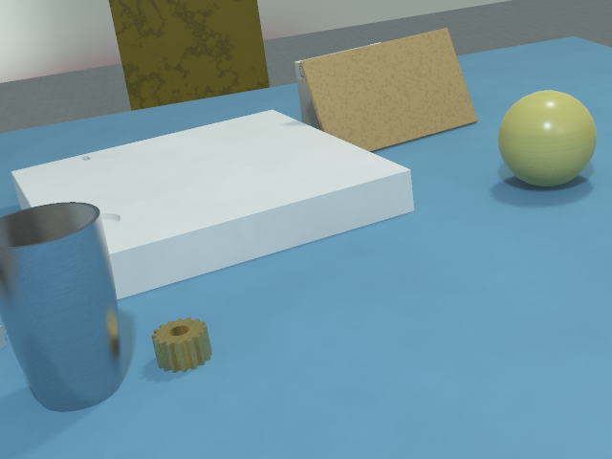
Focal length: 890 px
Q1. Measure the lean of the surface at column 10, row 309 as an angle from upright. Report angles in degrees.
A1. 3

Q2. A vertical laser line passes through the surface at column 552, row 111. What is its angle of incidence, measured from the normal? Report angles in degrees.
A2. 40

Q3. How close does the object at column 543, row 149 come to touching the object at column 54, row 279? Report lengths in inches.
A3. 10.0

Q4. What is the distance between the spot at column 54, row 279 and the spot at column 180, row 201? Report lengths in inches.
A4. 7.2

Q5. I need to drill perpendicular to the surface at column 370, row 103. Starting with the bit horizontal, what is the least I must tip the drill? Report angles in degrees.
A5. 25

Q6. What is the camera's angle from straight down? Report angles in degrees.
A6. 69

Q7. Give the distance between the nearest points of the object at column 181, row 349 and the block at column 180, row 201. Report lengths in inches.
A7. 2.8

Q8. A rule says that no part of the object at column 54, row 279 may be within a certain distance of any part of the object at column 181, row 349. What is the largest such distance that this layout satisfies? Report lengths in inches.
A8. 0.5

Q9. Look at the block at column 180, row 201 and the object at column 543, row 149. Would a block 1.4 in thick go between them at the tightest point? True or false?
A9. true

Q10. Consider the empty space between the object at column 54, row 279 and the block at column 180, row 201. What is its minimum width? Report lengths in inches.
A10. 2.3

